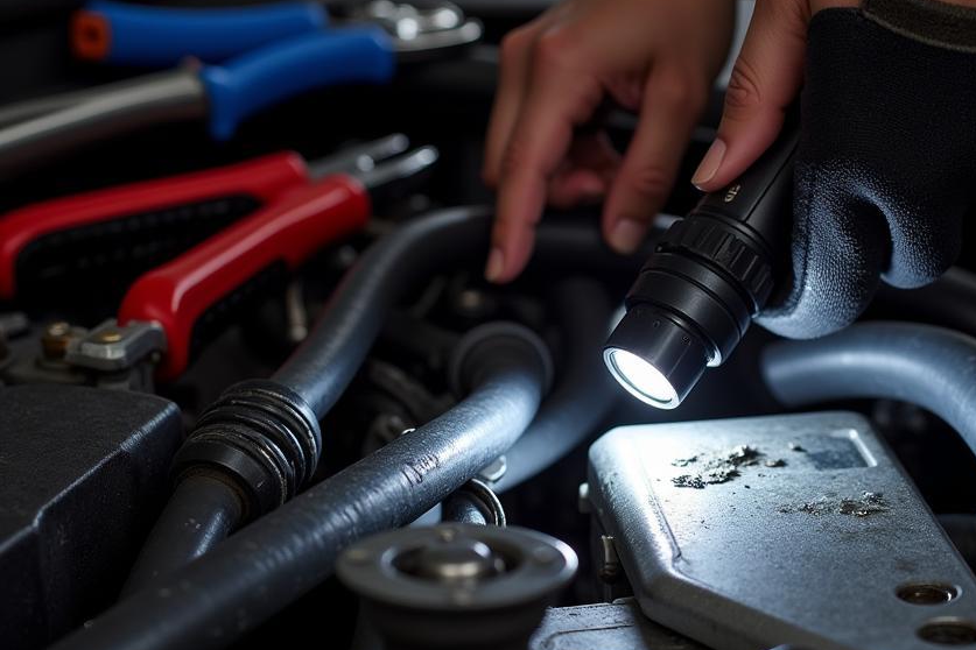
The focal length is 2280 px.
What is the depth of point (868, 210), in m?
0.787
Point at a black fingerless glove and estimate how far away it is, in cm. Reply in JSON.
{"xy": [934, 129], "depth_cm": 75.8}
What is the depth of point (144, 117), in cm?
99.0
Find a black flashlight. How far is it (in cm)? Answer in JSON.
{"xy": [706, 282], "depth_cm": 79.7}
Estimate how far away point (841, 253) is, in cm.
79.9
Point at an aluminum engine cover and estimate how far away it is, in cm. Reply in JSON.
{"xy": [843, 602], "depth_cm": 69.3}
